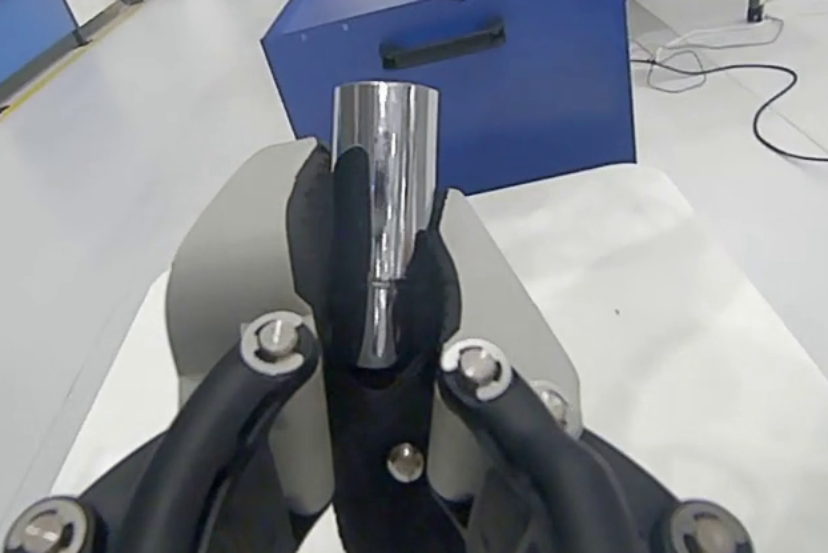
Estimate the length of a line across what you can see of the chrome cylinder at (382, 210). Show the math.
Physical span ≈ 5.1 cm
Edges: (376, 366), (387, 82)
Apparent span = √((387 − 376)² + (366 − 82)²) = 284 px
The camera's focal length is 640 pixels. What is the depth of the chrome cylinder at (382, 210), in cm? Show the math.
Depth = focal length × physical span ÷ apparent span = 640 × 5.1 ÷ 284 = 11.5 cm
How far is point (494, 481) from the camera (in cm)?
8.1
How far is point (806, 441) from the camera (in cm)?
39.3
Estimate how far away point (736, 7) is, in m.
2.576
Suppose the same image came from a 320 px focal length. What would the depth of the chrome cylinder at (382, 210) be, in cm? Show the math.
Depth = focal length × physical span ÷ apparent span = 320 × 5.1 ÷ 284 = 5.7 cm
